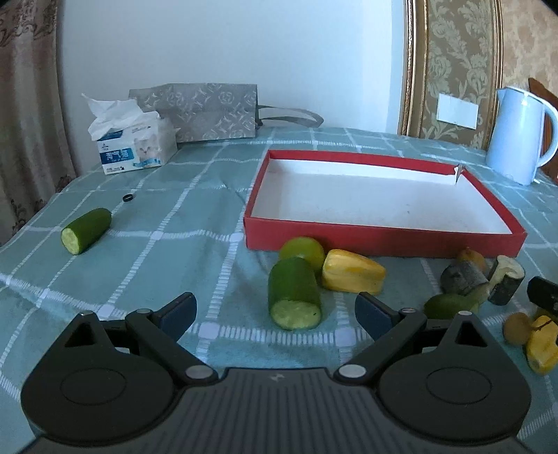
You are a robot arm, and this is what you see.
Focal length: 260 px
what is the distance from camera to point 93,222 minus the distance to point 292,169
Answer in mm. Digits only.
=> -133
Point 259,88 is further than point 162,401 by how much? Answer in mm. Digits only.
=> 681
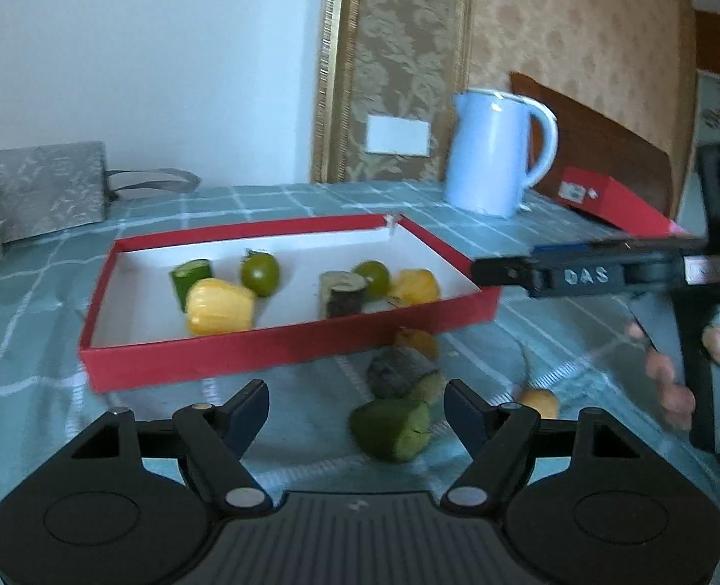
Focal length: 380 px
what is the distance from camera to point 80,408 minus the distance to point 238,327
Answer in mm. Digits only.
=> -80
